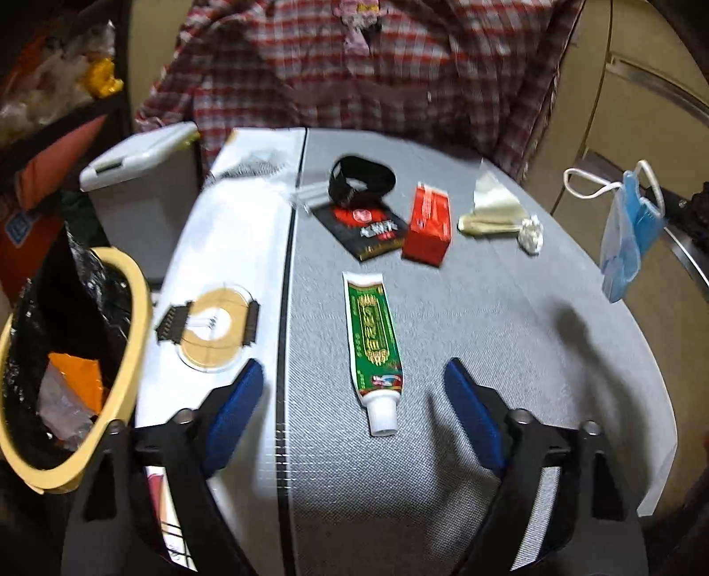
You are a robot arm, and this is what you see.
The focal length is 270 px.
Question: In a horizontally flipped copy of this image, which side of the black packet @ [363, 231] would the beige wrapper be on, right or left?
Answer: left

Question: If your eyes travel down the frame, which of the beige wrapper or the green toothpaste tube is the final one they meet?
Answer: the green toothpaste tube

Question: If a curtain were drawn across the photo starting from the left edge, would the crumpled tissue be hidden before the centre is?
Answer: no

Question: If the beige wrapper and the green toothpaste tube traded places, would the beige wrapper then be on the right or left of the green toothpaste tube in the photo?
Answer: left

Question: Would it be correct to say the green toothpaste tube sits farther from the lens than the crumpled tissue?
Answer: no

